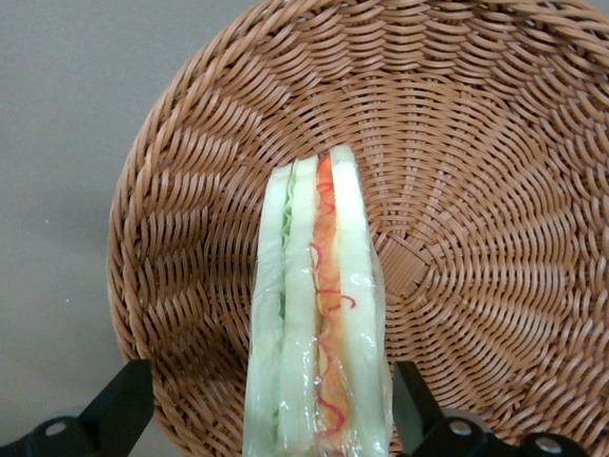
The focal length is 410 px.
Say the depth of the point at (410,165). [mm] Return JSON.
Answer:
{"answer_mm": 228}
Where in the image can you see the basket? Return JSON.
Answer:
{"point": [494, 188]}
